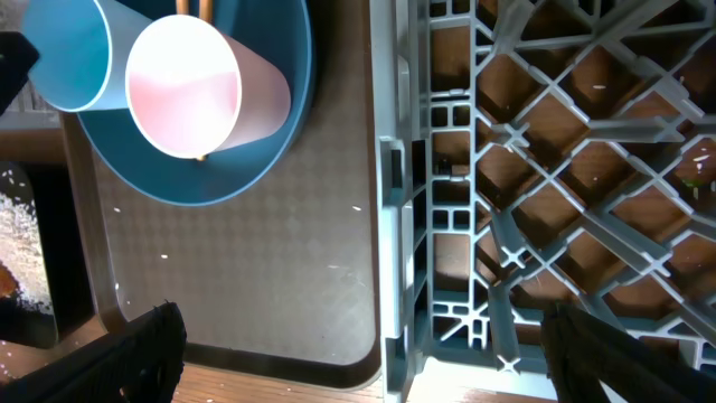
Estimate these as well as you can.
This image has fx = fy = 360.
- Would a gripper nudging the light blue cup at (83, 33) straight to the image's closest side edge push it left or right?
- Left
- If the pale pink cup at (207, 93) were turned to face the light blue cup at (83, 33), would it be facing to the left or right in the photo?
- Left
